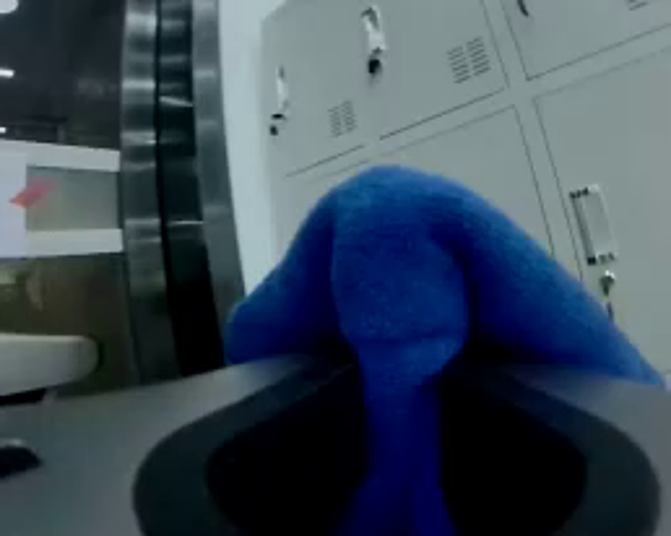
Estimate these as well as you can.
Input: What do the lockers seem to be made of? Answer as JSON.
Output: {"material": "metal"}
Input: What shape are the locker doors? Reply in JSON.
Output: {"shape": "rectangular"}
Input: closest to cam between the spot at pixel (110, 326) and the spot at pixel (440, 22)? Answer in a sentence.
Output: It's the spot at pixel (440, 22).
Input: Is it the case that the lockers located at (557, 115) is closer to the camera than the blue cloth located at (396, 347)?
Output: nope
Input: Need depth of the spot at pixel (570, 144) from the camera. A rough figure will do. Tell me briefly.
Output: 46 centimeters or so.
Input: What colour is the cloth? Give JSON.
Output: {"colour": "blue"}
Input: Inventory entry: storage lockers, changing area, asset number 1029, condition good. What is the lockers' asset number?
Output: The lockers' asset number is 1029.
